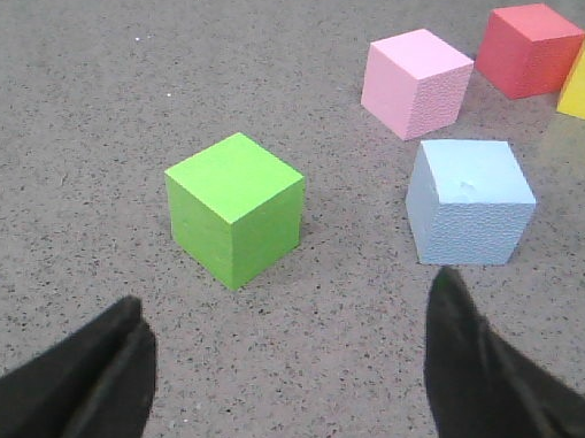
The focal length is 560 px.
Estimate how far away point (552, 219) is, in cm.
42.2
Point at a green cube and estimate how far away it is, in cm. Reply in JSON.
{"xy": [235, 194], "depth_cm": 32.8}
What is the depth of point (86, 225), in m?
0.386
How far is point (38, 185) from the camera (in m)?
0.411
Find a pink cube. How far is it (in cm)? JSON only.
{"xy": [415, 78], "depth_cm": 44.0}
